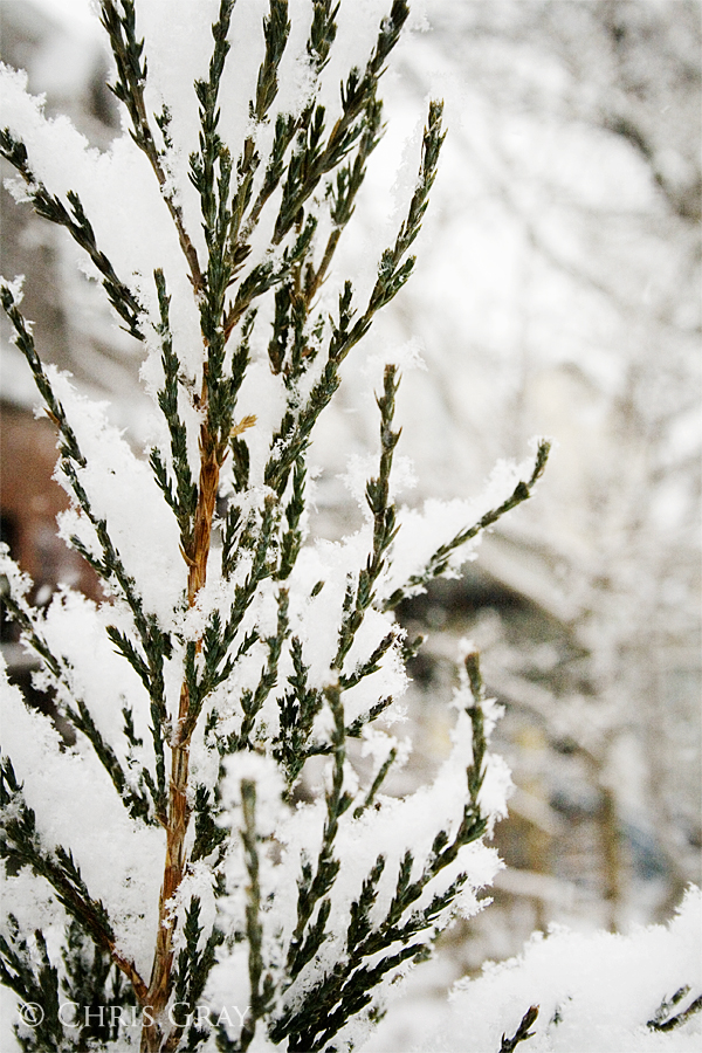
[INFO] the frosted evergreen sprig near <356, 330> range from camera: 16.5 cm.
